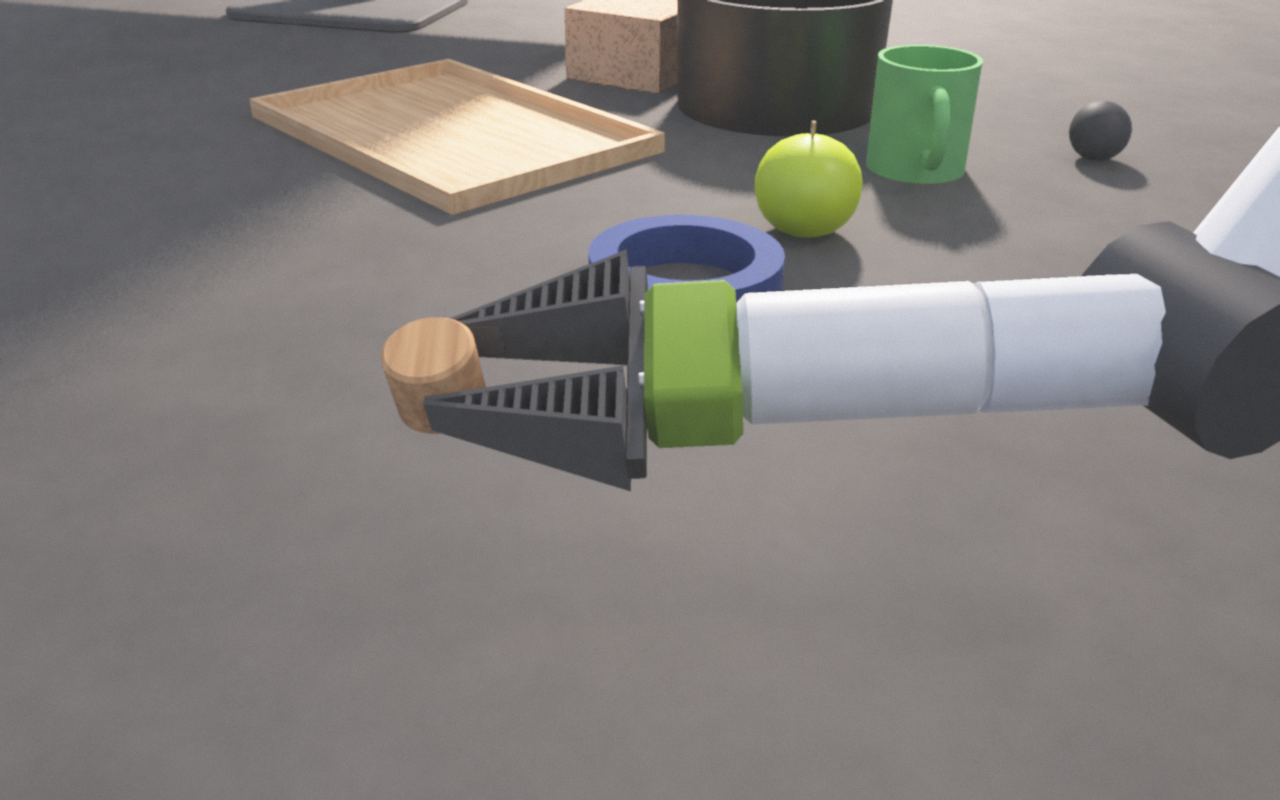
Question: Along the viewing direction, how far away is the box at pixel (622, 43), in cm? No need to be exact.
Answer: roughly 97 centimeters

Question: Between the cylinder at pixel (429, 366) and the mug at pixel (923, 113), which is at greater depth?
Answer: the mug

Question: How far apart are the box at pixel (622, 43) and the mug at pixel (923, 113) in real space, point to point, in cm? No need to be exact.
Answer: roughly 31 centimeters

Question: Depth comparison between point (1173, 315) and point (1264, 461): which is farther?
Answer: point (1264, 461)

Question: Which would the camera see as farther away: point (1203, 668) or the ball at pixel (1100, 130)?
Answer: the ball at pixel (1100, 130)

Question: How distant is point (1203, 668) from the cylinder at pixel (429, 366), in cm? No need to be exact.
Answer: roughly 28 centimeters

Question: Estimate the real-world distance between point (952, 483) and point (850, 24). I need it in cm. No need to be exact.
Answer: roughly 48 centimeters

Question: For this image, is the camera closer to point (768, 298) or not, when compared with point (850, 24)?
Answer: yes

